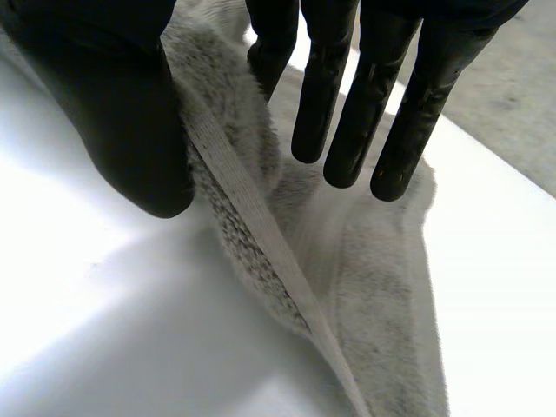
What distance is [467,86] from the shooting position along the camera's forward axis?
57.1 cm

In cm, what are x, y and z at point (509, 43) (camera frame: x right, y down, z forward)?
(36.0, -24.8, 52.0)

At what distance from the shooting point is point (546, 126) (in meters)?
0.522

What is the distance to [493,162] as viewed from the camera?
1.747 feet

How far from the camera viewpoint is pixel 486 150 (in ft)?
1.829

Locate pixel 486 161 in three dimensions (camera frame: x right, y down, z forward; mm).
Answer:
(326, -69, 524)

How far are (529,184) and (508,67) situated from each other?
0.186 metres

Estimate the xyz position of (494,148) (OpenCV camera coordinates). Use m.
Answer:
(0.371, -0.096, 0.573)

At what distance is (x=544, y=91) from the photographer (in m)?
0.512

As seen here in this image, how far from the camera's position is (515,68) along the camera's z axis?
524 millimetres

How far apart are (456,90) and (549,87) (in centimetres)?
12.6

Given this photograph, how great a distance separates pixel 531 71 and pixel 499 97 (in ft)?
0.167

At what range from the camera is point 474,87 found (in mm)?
564

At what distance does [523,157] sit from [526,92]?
0.102 m

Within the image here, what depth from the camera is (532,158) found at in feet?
1.790

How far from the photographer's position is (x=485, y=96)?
0.560 m
